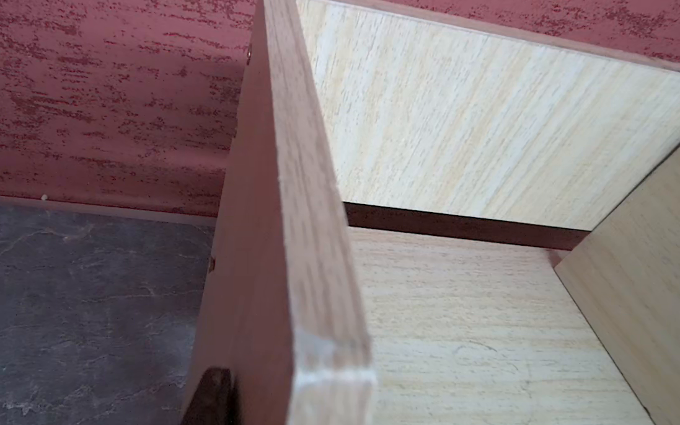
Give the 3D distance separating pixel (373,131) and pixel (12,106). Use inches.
Somewhere around 16.6 in.
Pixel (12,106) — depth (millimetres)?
Pixel (12,106) sits about 382 mm away.
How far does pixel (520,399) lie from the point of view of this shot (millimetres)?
Depth: 204 mm.
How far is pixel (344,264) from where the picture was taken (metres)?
Pixel (344,264) sits about 0.071 m away.
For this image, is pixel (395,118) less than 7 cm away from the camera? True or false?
false
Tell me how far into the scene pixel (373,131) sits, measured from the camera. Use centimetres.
17.4 cm, roughly.
